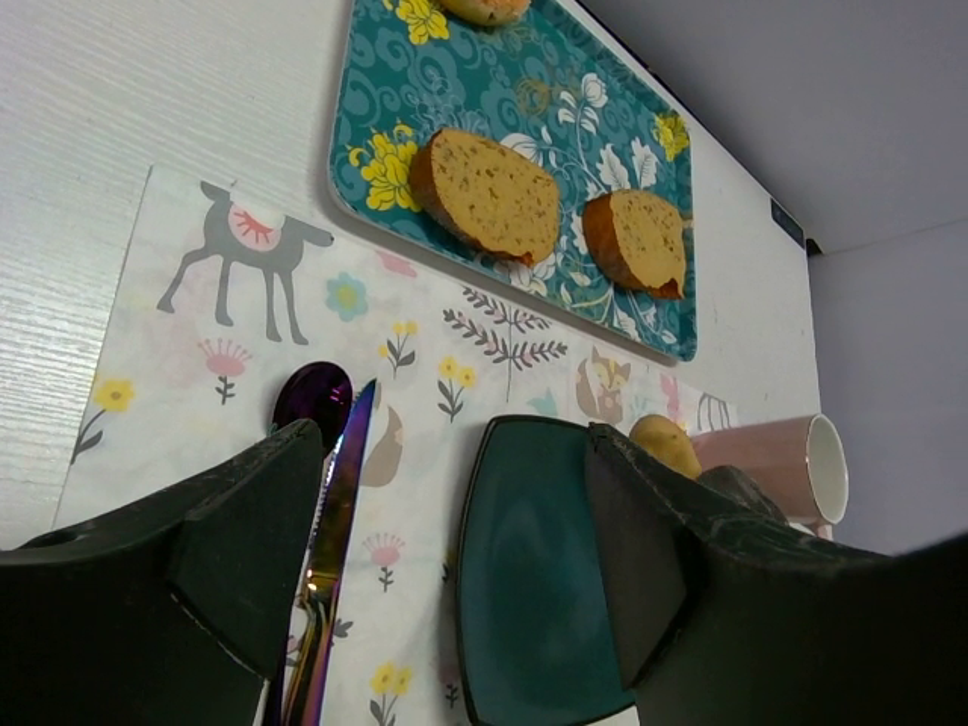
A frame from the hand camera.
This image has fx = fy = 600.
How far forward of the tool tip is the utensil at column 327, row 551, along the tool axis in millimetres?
34 mm
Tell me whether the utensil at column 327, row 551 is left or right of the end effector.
left
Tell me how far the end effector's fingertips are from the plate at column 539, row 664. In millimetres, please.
262 mm
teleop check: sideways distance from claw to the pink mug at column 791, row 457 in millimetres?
right 243 mm
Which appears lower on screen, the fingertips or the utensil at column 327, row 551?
the utensil at column 327, row 551
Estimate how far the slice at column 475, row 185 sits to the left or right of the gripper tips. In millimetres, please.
right 6 mm
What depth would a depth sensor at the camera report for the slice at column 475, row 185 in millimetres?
370 mm
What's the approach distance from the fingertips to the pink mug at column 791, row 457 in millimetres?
148 mm
